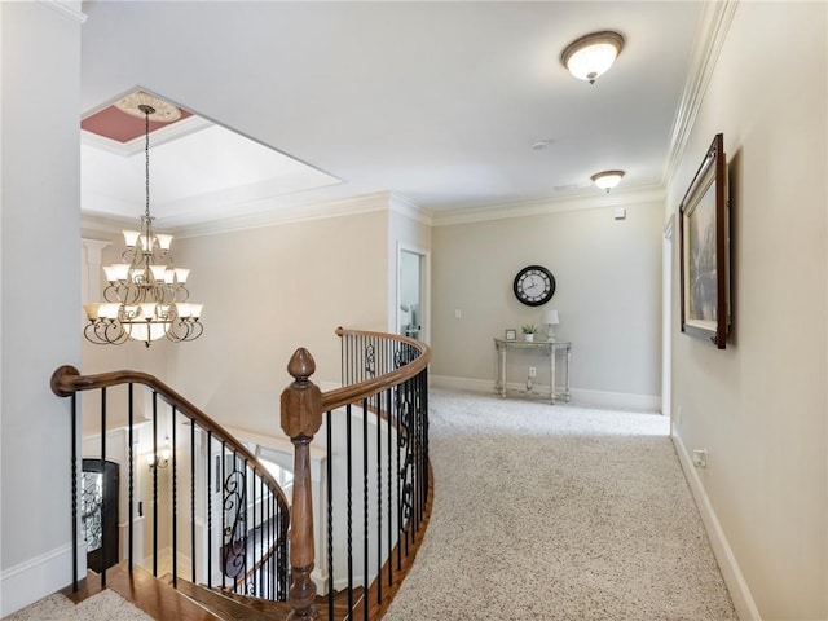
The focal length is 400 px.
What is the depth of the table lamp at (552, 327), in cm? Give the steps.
Opposite edges: (552, 309), (552, 341)
Real size ≈ 38.4 cm
Size in the image = 341 - 309 = 32 px
Depth = focal length · real size / size in the image = 400 · 38.4 / 32 = 480.0 cm
